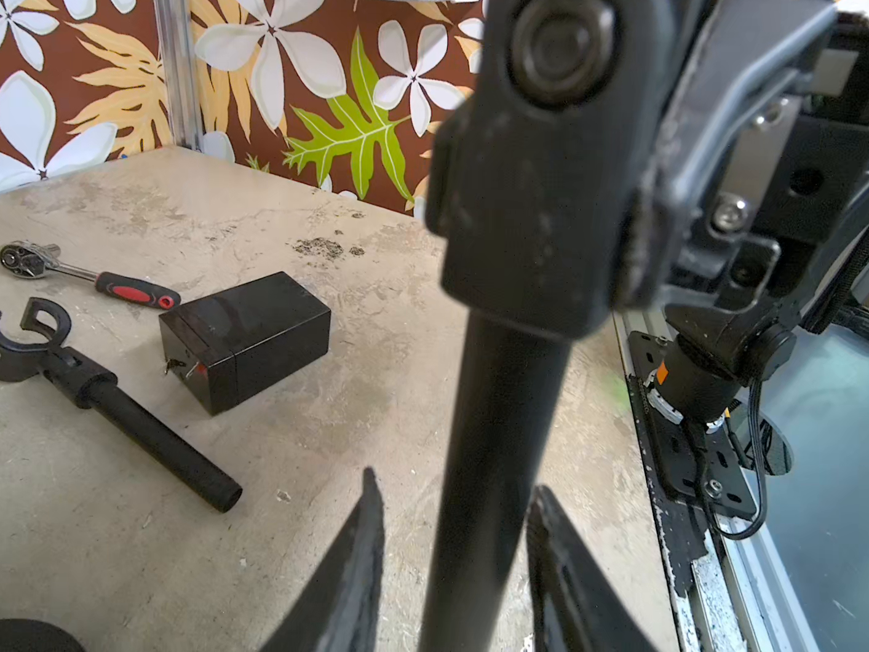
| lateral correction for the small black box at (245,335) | left |
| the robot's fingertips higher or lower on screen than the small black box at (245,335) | lower |
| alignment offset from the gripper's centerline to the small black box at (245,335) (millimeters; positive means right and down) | [-155, 82] |
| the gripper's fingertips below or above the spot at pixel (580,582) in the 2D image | above |
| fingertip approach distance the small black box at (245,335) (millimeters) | 186 |
